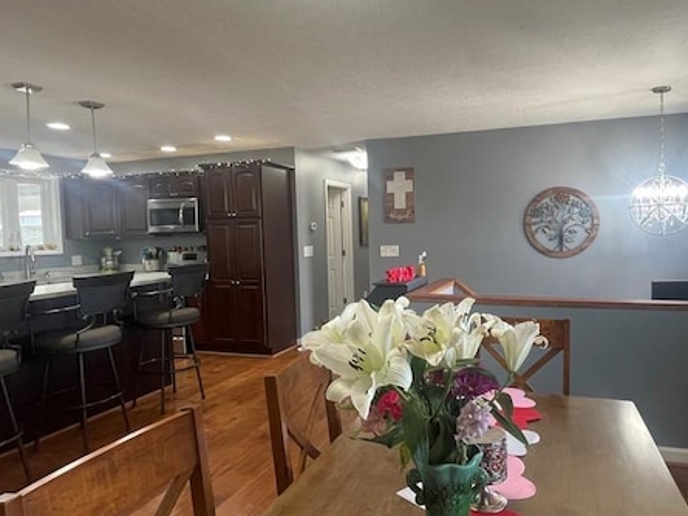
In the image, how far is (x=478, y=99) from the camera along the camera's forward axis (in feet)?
11.7

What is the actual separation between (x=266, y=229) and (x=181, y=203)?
1028 mm

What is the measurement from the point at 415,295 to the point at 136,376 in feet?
8.14

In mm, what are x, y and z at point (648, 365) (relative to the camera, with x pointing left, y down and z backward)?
(-1732, 611, -2451)

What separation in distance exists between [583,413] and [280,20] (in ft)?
7.11

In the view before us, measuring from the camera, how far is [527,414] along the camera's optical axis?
1.43 metres

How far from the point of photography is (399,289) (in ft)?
10.9

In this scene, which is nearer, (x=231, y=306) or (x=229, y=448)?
(x=229, y=448)

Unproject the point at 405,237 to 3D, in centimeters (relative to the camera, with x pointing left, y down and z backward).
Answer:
(-71, -24, -513)

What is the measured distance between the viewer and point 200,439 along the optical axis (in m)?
1.06

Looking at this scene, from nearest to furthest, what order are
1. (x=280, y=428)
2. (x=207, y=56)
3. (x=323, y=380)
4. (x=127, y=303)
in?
1. (x=280, y=428)
2. (x=323, y=380)
3. (x=207, y=56)
4. (x=127, y=303)

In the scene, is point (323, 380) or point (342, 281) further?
point (342, 281)

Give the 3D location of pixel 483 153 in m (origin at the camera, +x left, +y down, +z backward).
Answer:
(-1.47, -1.10, -4.73)

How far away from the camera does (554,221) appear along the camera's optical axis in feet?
14.7

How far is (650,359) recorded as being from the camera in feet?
8.03

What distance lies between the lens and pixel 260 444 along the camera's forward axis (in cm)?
313

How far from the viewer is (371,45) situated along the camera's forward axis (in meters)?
2.58

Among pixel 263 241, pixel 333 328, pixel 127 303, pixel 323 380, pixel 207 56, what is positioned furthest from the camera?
pixel 263 241

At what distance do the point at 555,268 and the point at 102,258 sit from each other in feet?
18.4

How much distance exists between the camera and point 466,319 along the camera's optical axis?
2.82 ft

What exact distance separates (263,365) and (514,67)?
146 inches

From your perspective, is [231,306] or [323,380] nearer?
[323,380]

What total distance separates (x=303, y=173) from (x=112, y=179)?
89.0 inches
